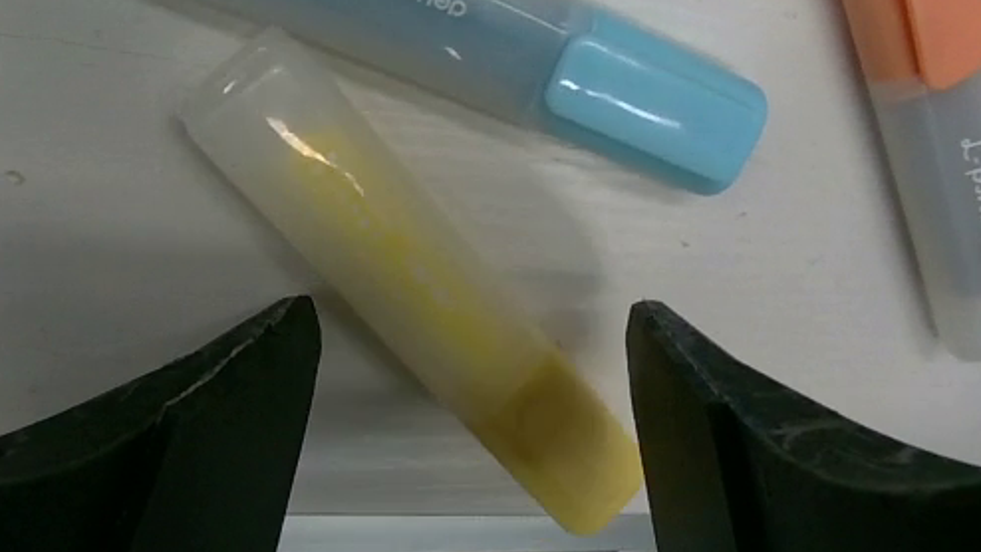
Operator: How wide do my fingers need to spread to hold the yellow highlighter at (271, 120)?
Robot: My estimate is 2.3 cm.
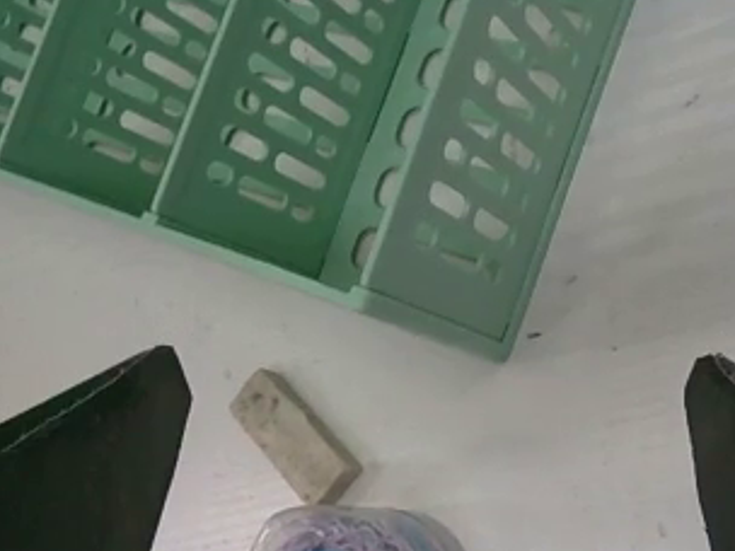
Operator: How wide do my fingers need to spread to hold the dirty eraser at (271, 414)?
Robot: My estimate is 2.2 cm.
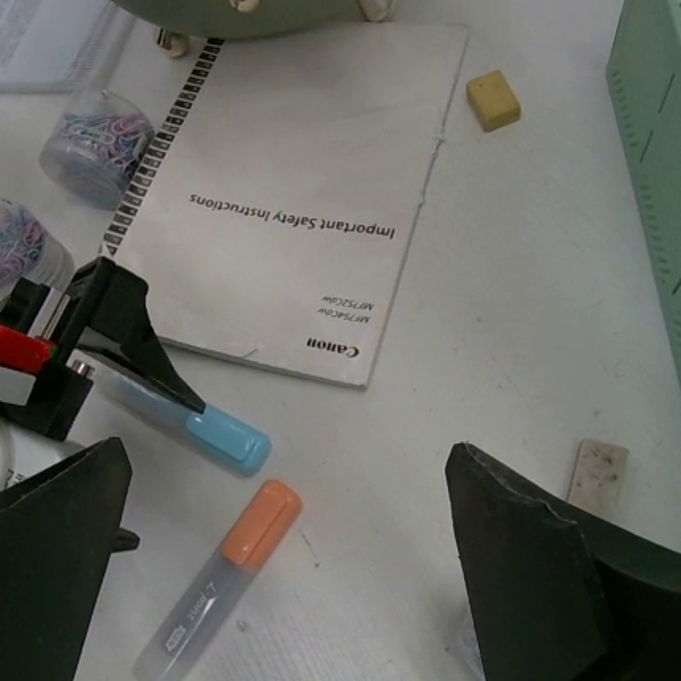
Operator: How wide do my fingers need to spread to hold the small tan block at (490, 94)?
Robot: My estimate is 2.4 cm.
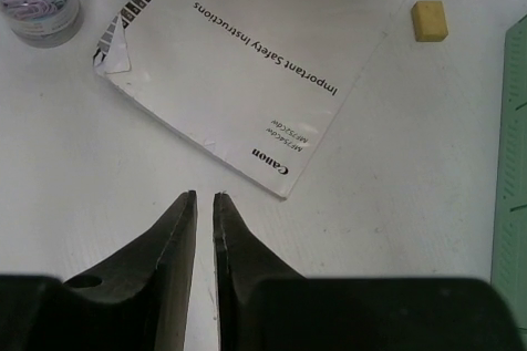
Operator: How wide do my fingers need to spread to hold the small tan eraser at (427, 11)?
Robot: My estimate is 2.5 cm.
